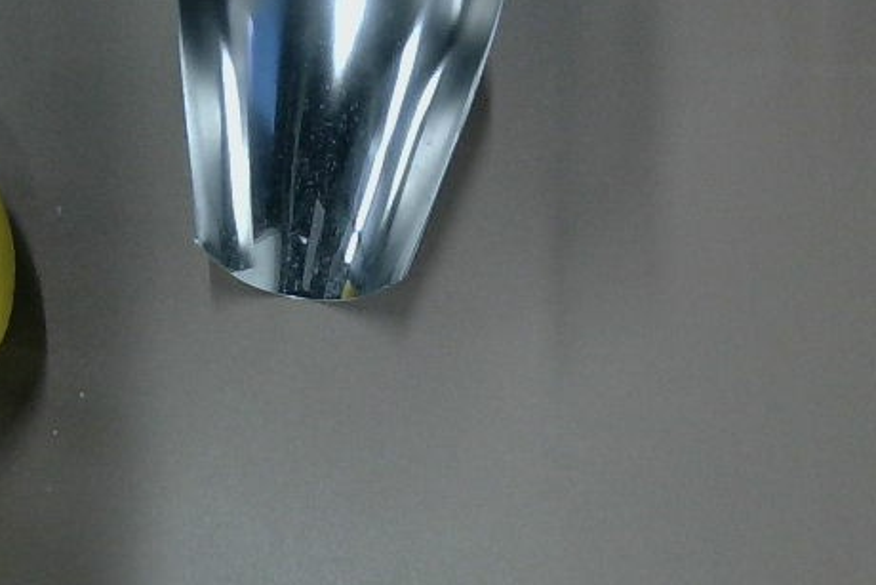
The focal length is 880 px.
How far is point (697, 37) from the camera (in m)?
0.303
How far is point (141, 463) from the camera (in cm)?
31.3
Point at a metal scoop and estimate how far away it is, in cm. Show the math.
Location: (328, 103)
Opposite edges: (185, 115), (469, 115)
Apparent size = 469 - 185 = 284 px
Real size ≈ 9.0 cm
Depth = focal length × real size / apparent size = 880 × 9.0 / 284 = 27.9 cm
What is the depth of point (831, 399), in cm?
32.0
